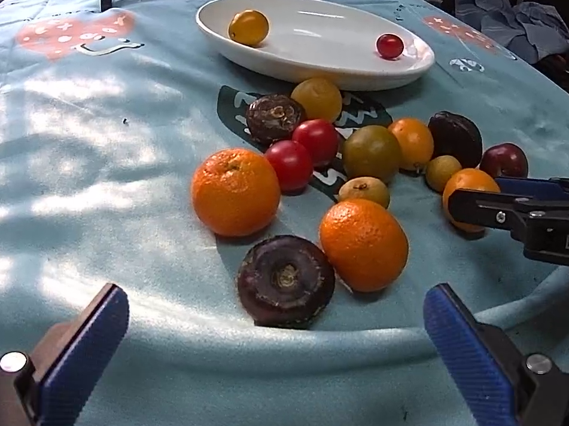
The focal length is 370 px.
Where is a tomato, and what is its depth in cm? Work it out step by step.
Position in the image: (289, 159)
Opposite edges: (280, 141), (303, 187)
Size in the image = sqrt((303 - 280)**2 + (187 - 141)**2) = 51 px
Real size ~ 3.1 cm
Distance from the camera = focal length * real size / size in the image = 370 * 3.1 / 51 = 22.5 cm
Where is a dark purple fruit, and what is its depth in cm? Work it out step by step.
Position in the image: (286, 278)
Opposite edges: (236, 277), (334, 285)
Size in the image = sqrt((334 - 236)**2 + (285 - 277)**2) = 98 px
Real size ~ 4.2 cm
Distance from the camera = focal length * real size / size in the image = 370 * 4.2 / 98 = 15.9 cm
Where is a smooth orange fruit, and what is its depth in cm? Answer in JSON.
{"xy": [469, 178], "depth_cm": 19.9}
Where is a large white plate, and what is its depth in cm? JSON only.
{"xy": [316, 37], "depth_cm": 41.3}
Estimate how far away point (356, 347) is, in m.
0.132
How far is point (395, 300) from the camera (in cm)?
16.9
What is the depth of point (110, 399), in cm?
11.8
